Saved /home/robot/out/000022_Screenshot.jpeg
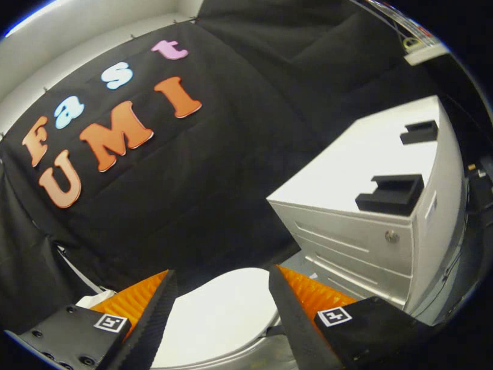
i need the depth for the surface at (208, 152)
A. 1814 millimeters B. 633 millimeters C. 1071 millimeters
C
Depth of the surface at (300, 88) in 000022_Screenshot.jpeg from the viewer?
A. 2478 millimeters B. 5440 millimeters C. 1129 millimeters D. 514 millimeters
C
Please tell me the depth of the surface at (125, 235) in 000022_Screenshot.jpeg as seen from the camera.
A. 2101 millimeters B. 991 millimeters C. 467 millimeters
B
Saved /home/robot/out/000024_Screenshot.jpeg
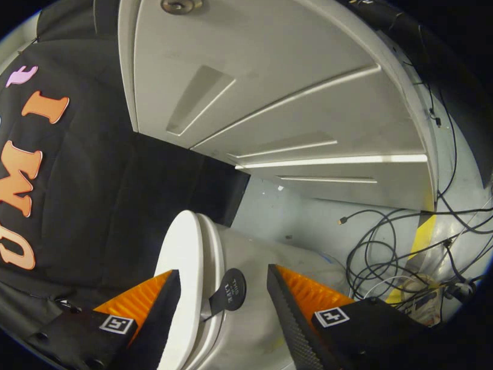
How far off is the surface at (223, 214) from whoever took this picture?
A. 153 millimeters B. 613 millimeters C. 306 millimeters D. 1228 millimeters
D
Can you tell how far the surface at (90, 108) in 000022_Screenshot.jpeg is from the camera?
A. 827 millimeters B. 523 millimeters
A
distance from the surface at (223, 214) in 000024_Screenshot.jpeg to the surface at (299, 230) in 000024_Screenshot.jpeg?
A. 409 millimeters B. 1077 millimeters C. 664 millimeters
C
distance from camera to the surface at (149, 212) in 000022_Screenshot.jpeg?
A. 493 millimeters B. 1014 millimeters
B
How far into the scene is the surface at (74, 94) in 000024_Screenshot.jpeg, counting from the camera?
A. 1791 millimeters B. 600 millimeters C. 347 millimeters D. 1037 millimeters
B
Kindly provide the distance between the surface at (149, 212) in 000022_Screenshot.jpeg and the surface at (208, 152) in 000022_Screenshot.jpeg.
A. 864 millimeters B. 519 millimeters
B
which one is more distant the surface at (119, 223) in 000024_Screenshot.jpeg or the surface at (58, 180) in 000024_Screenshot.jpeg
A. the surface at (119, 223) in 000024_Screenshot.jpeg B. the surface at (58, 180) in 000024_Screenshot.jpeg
A
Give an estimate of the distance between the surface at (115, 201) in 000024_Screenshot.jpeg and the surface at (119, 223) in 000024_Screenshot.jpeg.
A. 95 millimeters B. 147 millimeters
B
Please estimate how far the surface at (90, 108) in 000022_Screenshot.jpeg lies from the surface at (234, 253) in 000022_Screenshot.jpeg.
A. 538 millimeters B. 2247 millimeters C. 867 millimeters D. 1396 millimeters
D
